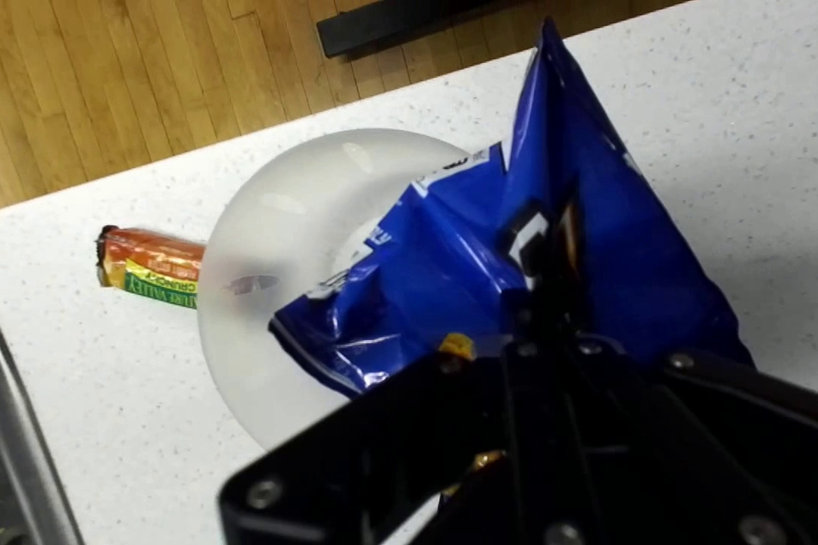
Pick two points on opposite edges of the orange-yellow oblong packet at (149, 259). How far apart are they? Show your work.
Actual size: about 4.4 cm
Edges: (140, 295), (156, 233)
Apparent size = sqrt((156 - 140)^2 + (295 - 233)^2) = 64 px
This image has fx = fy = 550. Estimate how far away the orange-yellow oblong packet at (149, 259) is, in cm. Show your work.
Distance from the camera = focal length * actual size / apparent size = 550 * 4.4 / 64 = 37.8 cm
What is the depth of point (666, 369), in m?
0.115
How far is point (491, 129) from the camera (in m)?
0.350
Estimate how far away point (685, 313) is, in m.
0.154
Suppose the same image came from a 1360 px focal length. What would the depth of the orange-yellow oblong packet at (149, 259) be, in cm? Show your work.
Distance from the camera = focal length * actual size / apparent size = 1360 * 4.4 / 64 = 93.5 cm
